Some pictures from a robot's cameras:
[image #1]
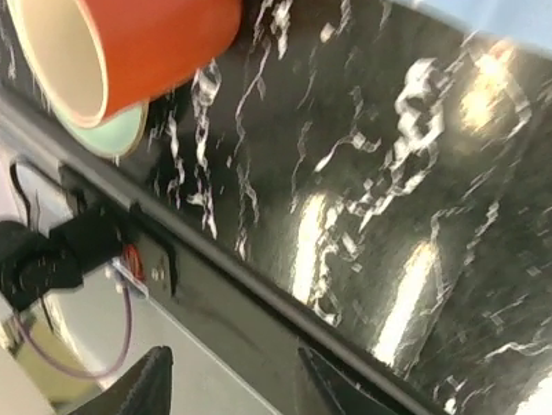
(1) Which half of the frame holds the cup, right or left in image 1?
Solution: Left
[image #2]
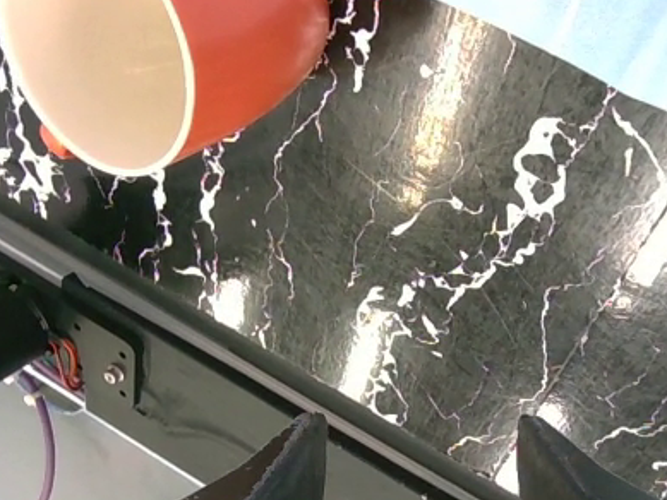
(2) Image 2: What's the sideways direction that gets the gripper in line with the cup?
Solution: Left
